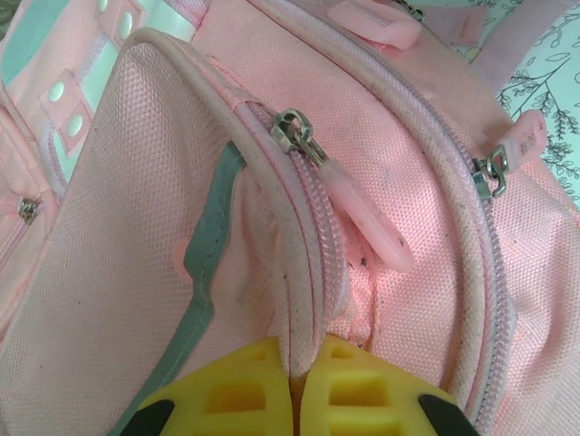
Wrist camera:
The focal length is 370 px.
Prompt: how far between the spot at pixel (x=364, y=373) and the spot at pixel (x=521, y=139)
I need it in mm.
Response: 78

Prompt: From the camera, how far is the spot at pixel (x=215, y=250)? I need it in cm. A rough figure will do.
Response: 10

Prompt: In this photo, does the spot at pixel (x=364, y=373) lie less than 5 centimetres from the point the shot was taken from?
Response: Nope

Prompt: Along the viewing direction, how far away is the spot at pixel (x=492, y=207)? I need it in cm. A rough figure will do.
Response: 9

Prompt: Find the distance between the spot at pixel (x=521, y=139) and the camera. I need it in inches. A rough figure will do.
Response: 4

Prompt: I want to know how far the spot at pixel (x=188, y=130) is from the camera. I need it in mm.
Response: 98

